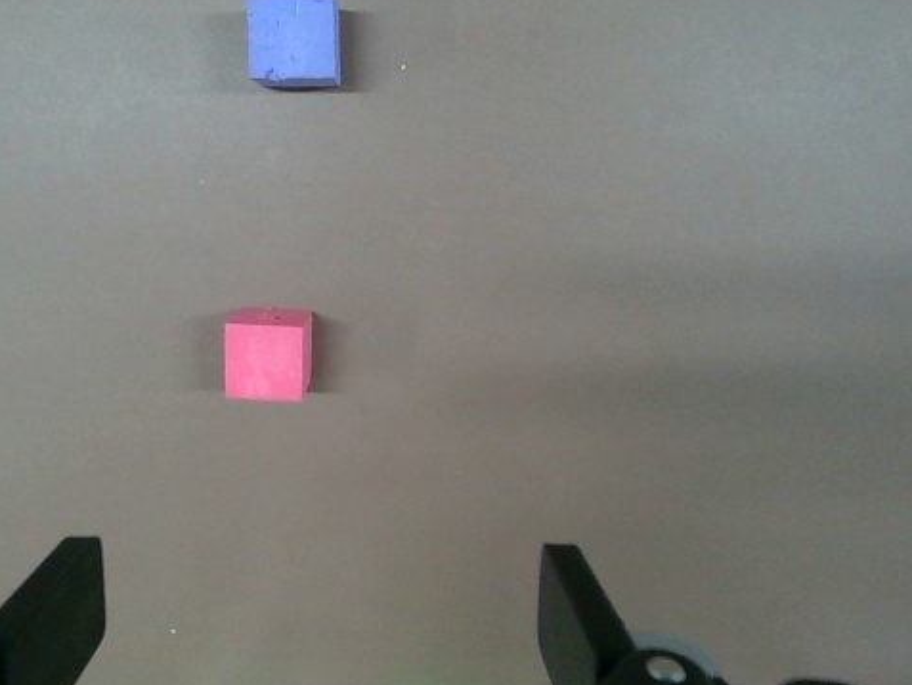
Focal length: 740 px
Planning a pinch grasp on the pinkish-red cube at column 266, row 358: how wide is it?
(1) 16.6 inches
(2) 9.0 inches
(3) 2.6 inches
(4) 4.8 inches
3

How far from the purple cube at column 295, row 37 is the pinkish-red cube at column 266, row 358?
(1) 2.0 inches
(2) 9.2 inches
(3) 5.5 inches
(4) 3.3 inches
2

